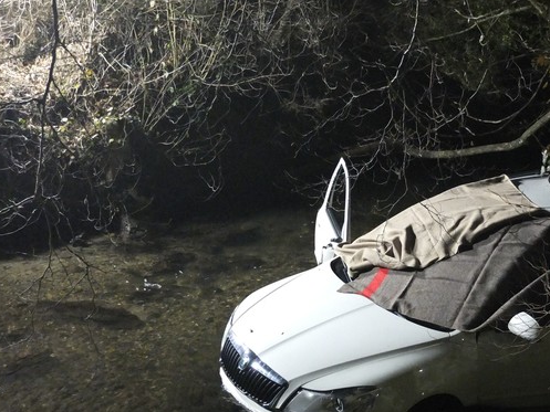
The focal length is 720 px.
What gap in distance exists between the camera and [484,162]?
14565 millimetres

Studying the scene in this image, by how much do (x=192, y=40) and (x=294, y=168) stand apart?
11.1 feet

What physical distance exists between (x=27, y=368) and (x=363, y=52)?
864 cm

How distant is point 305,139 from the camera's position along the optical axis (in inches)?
563

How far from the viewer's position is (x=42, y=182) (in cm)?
457

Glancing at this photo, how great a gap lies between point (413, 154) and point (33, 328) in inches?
205

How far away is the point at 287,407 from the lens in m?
5.32

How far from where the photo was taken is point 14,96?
1225 cm

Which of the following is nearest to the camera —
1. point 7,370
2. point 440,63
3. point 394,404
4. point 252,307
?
point 394,404

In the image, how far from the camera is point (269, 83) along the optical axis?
1253cm

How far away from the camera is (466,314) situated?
5.26 m

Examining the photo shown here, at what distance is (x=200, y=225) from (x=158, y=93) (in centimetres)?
246

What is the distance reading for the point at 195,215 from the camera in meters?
13.0

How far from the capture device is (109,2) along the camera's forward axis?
12725 millimetres

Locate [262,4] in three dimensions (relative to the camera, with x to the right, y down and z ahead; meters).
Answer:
(-0.20, -3.46, 12.41)

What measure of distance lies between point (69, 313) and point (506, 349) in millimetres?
5487

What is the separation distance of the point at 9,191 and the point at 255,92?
4.72 meters

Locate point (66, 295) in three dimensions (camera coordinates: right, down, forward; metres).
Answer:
(-2.60, 1.13, 9.19)

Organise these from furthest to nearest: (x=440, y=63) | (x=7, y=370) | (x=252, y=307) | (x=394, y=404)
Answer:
(x=440, y=63) → (x=7, y=370) → (x=252, y=307) → (x=394, y=404)

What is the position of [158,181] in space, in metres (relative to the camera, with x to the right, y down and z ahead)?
(-2.12, -0.44, 13.35)

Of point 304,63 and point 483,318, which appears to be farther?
point 304,63

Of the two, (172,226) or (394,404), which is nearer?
(394,404)

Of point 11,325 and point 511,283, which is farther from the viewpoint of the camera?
point 11,325
